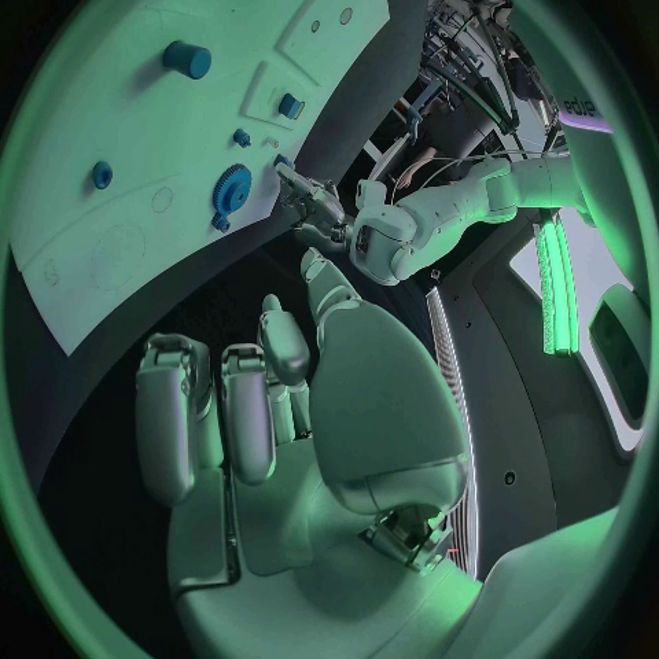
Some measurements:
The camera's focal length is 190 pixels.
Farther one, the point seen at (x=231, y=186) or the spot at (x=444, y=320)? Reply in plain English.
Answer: For the point seen at (x=231, y=186) versus the spot at (x=444, y=320), the deeper object is the spot at (x=444, y=320).
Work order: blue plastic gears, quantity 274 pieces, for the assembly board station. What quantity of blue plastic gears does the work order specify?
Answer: 274 pieces
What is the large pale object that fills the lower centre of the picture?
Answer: A robotic hand
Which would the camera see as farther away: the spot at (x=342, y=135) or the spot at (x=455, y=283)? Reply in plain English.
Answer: Looking at the spot at (x=342, y=135) and the spot at (x=455, y=283), the one further back is the spot at (x=455, y=283).
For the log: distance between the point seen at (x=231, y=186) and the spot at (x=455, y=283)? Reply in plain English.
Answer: The point seen at (x=231, y=186) and the spot at (x=455, y=283) sit about 3.14 metres from each other.
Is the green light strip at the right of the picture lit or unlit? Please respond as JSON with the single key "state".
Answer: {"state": "lit"}
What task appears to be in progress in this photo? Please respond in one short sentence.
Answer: A robot appears to be handling blue parts on a pale board.
